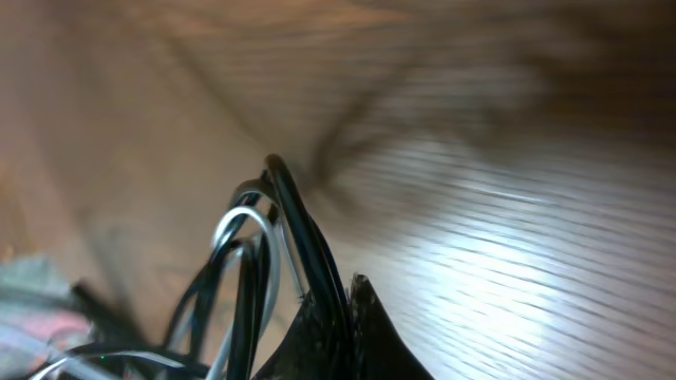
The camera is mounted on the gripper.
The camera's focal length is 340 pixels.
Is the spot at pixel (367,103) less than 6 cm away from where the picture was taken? No
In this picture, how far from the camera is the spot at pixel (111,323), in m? 0.517 m
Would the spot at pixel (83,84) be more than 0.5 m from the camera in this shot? No
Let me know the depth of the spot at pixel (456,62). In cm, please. 11.4 cm
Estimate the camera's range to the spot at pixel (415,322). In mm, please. 161 mm
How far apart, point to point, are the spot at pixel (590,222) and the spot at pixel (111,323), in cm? 62.0 cm
